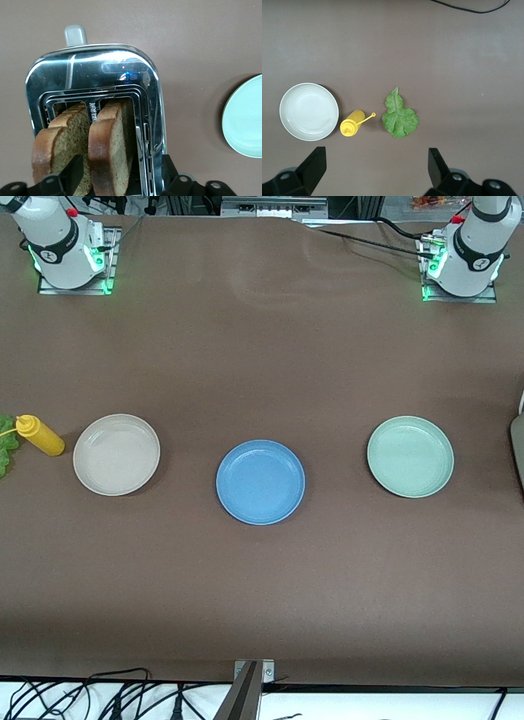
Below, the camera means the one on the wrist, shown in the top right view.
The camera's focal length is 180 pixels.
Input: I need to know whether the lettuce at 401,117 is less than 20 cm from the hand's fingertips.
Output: no
